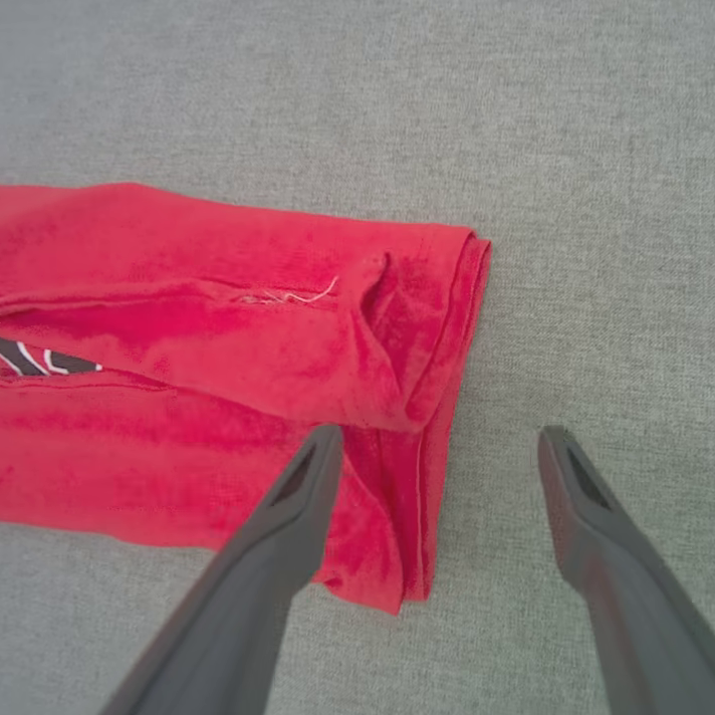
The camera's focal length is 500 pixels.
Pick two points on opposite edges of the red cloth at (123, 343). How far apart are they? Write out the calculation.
Actual span ≈ 13.6 cm
Edge pixels: (99, 531), (144, 186)
Span in the image = √((144 - 99)² + (531 - 186)²) = 348 px
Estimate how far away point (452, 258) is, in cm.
16.6
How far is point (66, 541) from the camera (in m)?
0.19
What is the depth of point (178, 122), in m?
0.22
